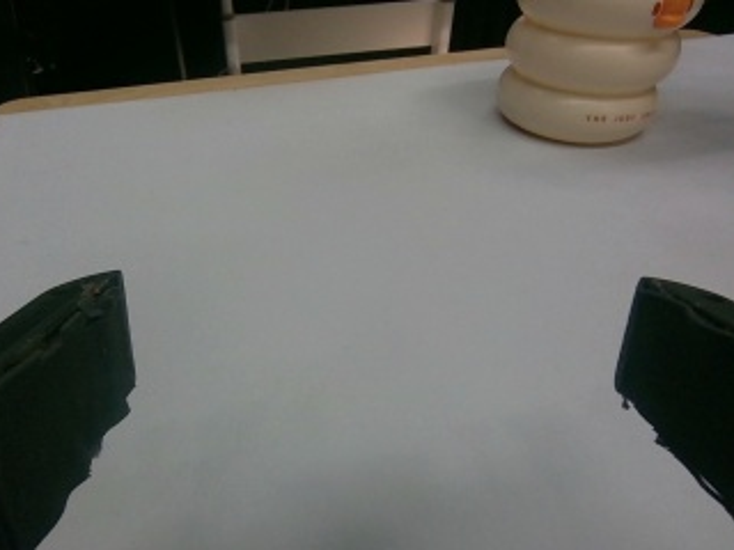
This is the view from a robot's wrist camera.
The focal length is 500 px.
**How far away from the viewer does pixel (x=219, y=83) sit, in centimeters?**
About 46.5 cm.

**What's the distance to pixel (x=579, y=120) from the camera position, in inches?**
I'd say 12.5 in.

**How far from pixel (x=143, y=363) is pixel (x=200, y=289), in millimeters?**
Close to 43 mm.

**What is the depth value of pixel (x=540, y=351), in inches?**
It's about 7.6 in away.

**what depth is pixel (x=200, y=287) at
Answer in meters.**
It's roughly 0.212 m from the lens.

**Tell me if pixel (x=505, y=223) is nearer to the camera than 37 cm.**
Yes.

